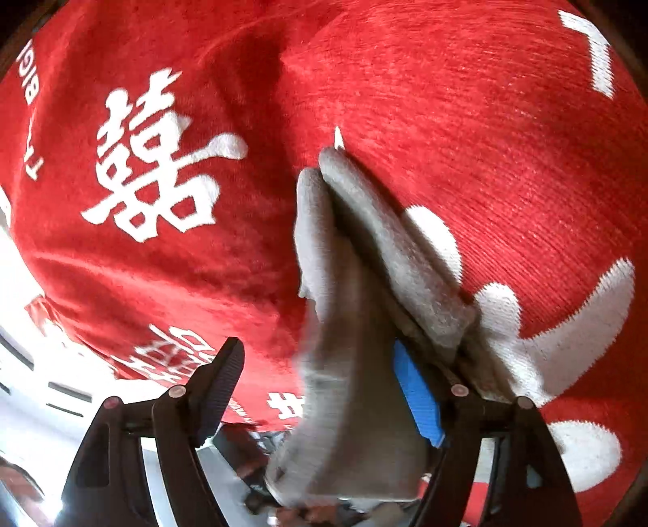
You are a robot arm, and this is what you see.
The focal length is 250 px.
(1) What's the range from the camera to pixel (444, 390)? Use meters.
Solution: 0.075 meters.
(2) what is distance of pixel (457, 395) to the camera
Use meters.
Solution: 0.071 meters.
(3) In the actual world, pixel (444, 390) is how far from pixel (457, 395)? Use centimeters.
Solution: 0.6 centimeters.
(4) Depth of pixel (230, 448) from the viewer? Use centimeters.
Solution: 25.6 centimeters.
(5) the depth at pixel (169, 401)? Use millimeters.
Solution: 68 millimeters.
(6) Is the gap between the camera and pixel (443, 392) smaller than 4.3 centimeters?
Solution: No.
